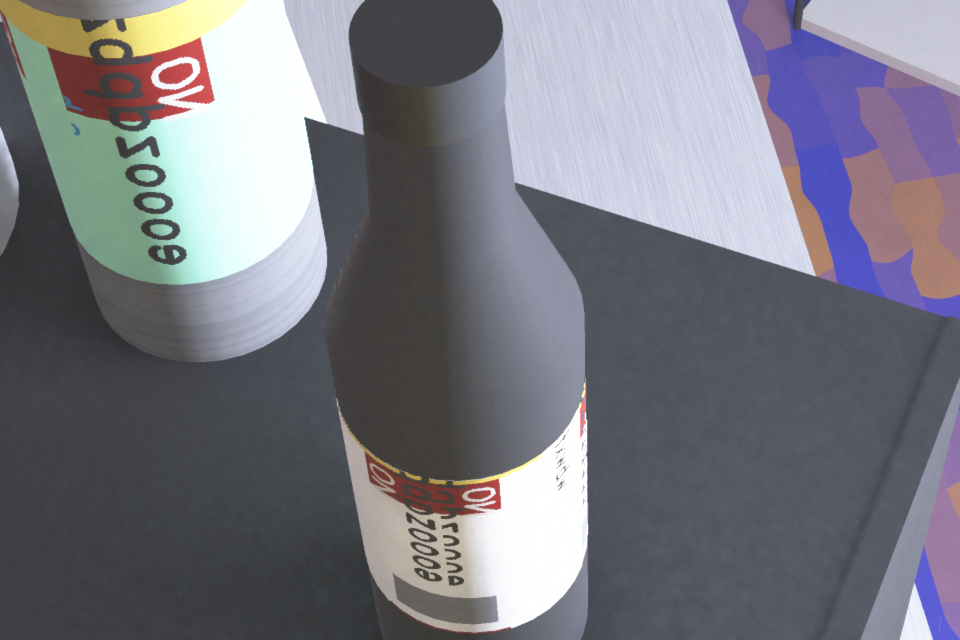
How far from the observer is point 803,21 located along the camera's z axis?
8.215ft

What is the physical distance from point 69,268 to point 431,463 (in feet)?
0.775

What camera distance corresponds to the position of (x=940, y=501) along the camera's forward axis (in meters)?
2.101

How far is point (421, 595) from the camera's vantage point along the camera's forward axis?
51.5 cm

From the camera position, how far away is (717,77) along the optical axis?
142.1 cm

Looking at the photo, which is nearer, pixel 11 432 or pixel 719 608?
pixel 719 608

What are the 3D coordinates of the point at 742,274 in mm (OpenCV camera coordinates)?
(83, -14, 641)

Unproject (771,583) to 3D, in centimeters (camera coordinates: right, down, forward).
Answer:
(8.3, 7.5, 57.5)

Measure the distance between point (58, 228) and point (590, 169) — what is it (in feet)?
2.445

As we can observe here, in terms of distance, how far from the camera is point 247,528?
59.4 centimetres

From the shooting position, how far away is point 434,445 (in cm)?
45.3

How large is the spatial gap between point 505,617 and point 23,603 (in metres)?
0.152

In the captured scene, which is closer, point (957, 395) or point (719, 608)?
point (719, 608)

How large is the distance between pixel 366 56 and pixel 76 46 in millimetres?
158

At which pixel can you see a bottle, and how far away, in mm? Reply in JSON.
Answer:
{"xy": [457, 347], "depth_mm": 435}

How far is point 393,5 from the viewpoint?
0.394 meters

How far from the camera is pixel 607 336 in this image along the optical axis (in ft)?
2.064

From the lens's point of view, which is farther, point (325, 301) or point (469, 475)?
point (325, 301)
